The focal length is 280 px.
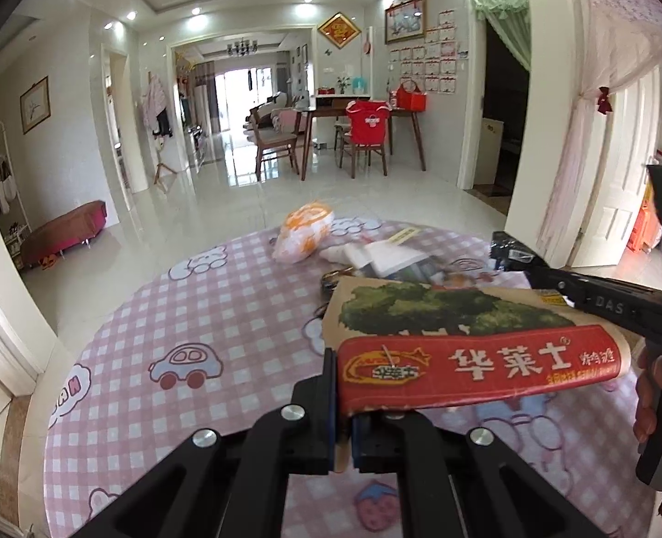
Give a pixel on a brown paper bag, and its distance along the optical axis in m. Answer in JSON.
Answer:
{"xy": [474, 345], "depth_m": 0.103}

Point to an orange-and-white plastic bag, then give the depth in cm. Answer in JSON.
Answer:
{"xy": [302, 233], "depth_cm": 27.9}

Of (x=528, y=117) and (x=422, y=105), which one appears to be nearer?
(x=528, y=117)

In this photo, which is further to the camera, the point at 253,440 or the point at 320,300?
the point at 320,300

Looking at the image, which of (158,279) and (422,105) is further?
(422,105)

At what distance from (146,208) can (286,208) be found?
1739mm

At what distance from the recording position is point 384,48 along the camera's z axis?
2940 millimetres

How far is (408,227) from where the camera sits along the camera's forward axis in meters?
0.371

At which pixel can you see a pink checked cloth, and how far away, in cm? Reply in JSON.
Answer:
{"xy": [198, 327], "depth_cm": 23.6}

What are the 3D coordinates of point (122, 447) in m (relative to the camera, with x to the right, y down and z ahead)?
(-0.154, 0.126, 0.133)

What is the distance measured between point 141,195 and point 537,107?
4.126 meters

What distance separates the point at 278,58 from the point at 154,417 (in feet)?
19.226

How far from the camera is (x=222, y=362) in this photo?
0.671 ft

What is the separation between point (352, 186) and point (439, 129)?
1.170 meters

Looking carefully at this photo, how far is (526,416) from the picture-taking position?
0.146 m

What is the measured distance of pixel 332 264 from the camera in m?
0.299

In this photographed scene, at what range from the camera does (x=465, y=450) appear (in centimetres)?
6.2

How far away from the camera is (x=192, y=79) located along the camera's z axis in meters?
4.024

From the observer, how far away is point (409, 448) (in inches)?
2.41

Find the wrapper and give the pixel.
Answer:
(390, 260)

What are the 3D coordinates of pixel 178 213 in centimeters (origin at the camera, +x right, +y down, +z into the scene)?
(-140.7, -53.0, 232.4)
